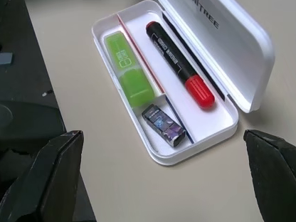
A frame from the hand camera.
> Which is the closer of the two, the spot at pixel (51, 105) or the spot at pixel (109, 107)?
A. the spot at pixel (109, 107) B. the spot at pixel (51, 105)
A
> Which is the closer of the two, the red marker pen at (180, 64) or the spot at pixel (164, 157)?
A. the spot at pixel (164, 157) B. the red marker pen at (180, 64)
A
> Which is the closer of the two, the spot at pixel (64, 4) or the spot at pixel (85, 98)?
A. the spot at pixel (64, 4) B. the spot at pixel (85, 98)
B
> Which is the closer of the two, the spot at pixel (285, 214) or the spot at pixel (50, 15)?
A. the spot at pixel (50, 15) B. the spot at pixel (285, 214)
B
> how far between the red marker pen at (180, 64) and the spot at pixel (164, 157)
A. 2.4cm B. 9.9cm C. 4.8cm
B
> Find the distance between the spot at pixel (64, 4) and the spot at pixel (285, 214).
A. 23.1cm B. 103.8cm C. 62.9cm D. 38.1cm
D
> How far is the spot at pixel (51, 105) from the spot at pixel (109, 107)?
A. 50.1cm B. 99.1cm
B
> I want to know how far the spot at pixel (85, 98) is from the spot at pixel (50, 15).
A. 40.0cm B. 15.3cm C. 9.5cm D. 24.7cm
B
